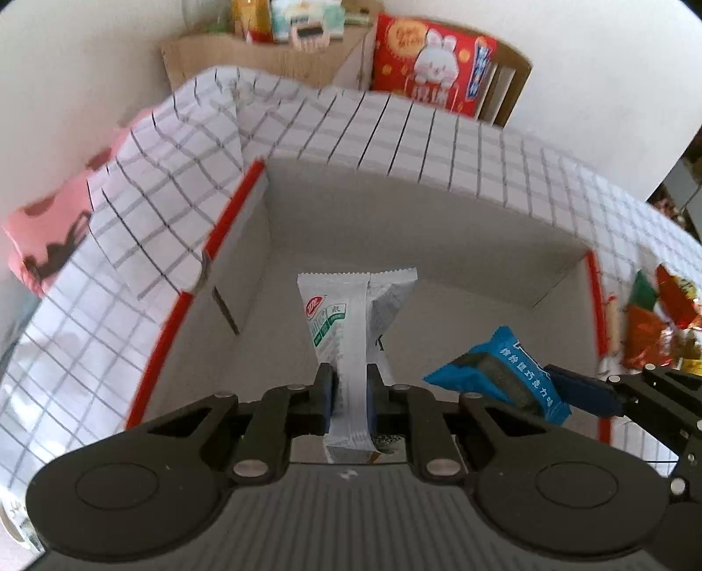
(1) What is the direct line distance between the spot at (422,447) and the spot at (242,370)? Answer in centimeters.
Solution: 21 centimeters.
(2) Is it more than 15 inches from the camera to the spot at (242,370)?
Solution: No.
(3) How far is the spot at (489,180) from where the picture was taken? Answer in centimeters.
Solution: 38 centimeters.
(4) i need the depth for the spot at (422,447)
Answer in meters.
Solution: 0.07 meters.
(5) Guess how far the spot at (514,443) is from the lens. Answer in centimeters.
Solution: 6 centimeters.
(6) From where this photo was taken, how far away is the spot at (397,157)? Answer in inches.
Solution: 15 inches.
